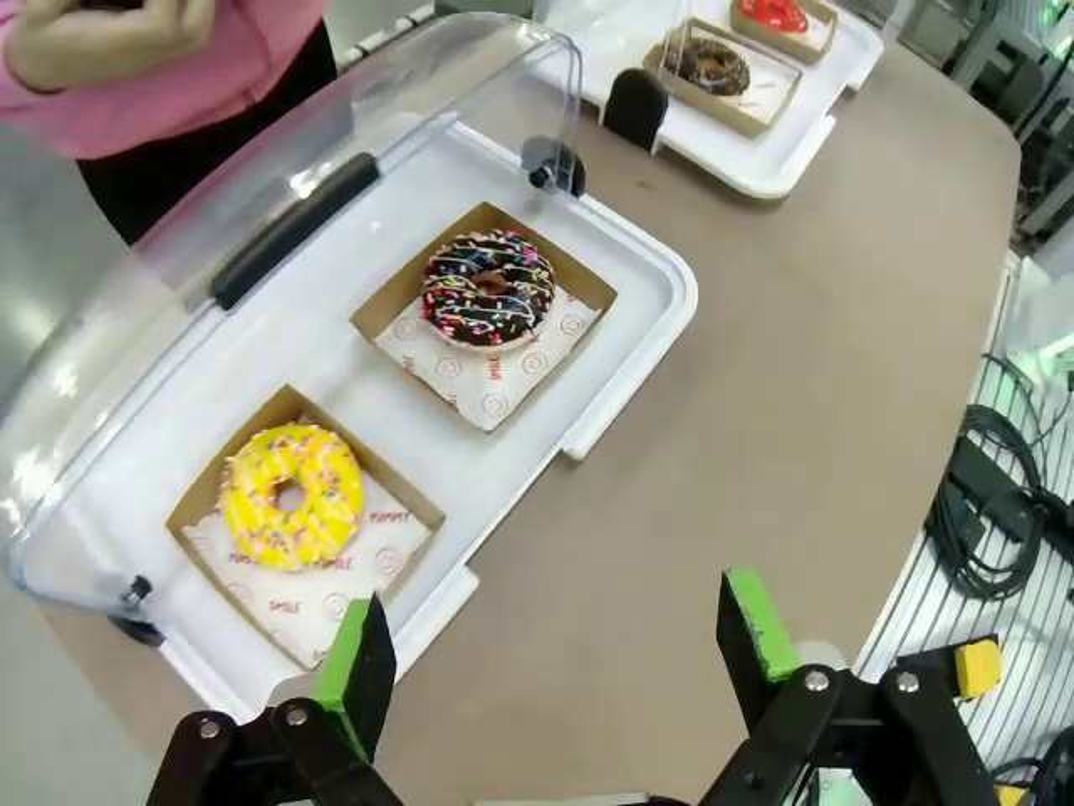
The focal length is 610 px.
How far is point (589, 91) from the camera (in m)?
0.51
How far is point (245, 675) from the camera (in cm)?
32.7
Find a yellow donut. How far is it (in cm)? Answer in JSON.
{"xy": [307, 457], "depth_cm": 35.8}
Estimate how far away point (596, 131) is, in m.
0.53
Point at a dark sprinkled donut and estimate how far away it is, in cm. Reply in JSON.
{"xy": [490, 284], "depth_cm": 40.8}
